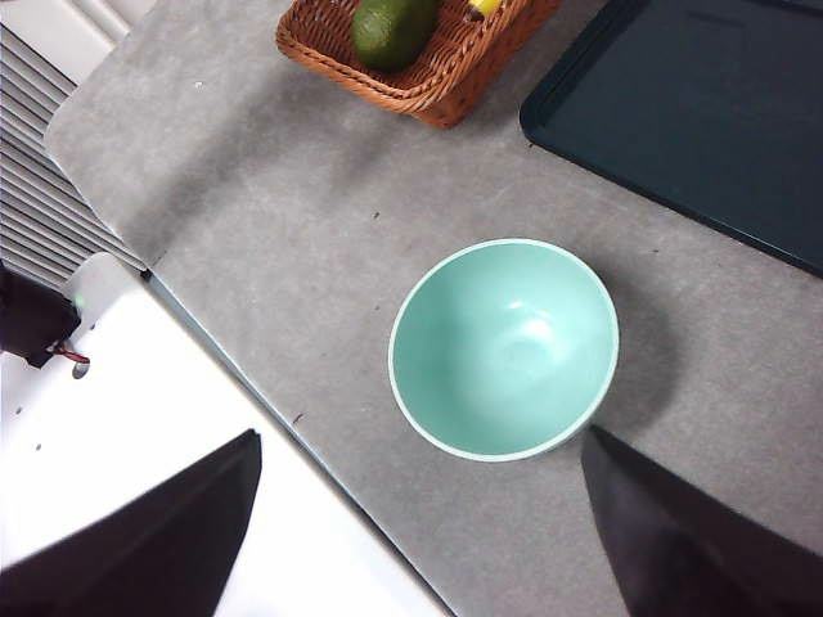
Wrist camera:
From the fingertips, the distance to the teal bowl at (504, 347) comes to 22.9 centimetres.
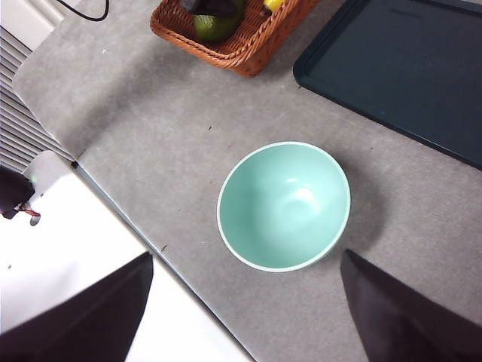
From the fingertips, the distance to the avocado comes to 40.5 centimetres.
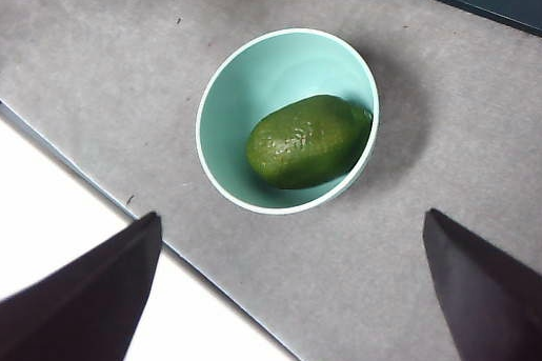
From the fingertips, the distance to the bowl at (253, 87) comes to 22.2 centimetres.
